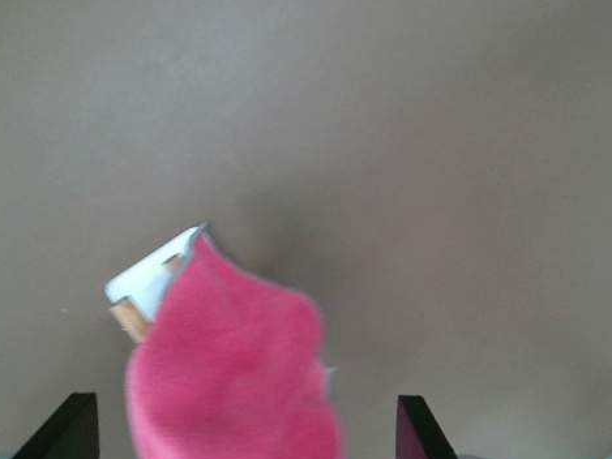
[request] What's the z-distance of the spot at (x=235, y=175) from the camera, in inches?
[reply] 18.6 inches
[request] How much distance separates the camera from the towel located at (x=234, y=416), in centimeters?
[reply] 35.7 centimeters
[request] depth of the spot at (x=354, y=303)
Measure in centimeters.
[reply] 51.9 centimeters
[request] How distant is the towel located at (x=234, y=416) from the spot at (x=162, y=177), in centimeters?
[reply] 22.0 centimeters
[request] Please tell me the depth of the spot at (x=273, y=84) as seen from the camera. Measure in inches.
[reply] 18.5 inches
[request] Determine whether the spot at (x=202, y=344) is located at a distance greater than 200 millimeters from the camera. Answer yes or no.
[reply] yes
